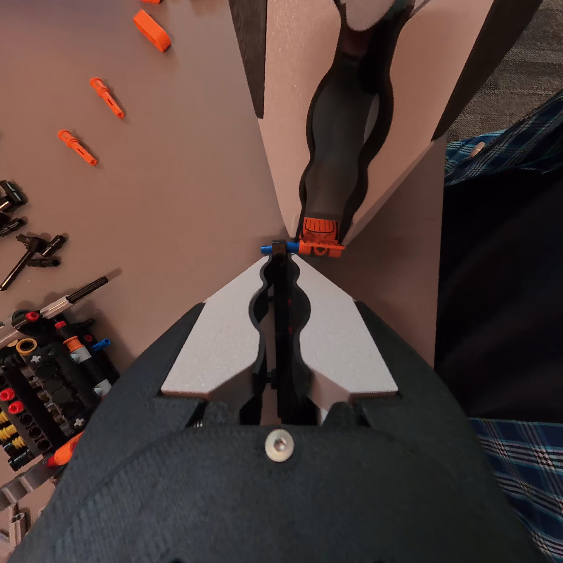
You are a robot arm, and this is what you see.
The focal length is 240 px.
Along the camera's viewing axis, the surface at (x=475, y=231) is 169 millimetres out.
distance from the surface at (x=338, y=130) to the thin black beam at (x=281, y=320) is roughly 127 millimetres
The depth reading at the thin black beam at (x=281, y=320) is 142 millimetres.
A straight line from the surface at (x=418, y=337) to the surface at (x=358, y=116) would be 151 millimetres long.
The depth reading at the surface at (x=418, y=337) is 159 millimetres.
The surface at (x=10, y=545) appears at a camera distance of 153 millimetres.
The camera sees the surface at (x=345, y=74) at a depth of 152 millimetres.
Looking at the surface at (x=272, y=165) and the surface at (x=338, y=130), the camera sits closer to the surface at (x=272, y=165).
